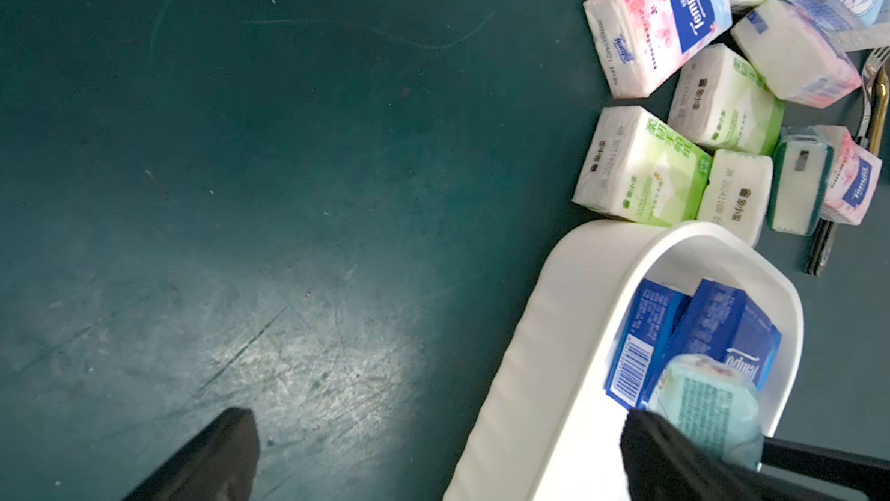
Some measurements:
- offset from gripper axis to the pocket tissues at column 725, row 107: Right: 16.0 centimeters, up: 3.3 centimeters
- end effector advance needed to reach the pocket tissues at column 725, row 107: 16.5 centimeters
